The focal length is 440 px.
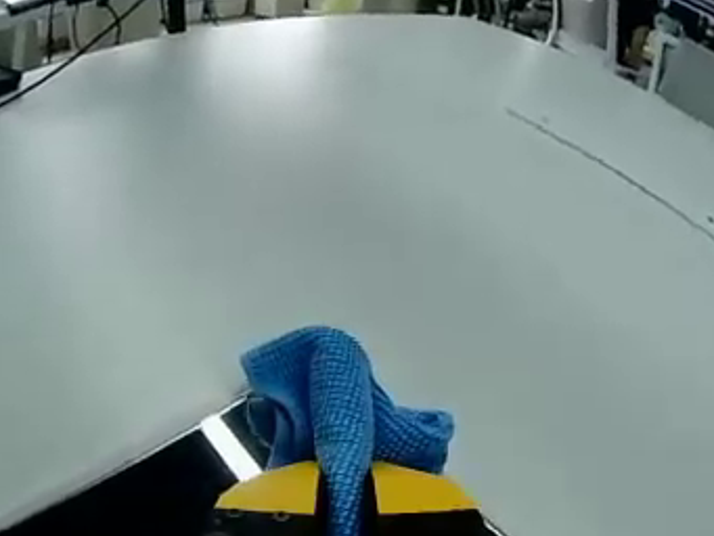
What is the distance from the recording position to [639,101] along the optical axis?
65.9cm

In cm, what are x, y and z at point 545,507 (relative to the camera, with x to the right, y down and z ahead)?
(6.8, 8.3, 12.9)

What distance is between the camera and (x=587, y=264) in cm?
24.1

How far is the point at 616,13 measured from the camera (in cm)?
143.8

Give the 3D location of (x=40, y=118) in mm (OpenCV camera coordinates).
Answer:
(-288, -140, 314)

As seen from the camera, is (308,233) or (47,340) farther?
(308,233)

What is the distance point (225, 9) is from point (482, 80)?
4360 mm

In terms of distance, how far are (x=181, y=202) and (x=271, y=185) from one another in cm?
5.5

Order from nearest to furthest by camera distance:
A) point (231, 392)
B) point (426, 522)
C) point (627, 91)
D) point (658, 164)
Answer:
point (426, 522) → point (231, 392) → point (658, 164) → point (627, 91)

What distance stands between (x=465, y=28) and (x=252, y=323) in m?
0.931

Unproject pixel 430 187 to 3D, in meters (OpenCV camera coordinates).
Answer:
(0.048, -0.052, 0.279)

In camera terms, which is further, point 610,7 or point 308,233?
point 610,7

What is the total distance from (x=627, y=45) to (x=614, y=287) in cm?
197.0

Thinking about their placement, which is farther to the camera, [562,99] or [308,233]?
[562,99]

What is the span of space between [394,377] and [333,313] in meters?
0.040

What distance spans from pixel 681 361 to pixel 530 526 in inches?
5.51

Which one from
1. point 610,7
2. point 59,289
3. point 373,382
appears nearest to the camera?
point 373,382

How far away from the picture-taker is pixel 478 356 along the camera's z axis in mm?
179

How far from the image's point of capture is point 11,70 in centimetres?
37.6

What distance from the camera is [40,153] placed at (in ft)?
0.869

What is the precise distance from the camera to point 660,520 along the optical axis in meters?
0.123

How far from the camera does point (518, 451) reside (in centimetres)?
14.6

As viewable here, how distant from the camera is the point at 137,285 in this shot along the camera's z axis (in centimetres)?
18.3
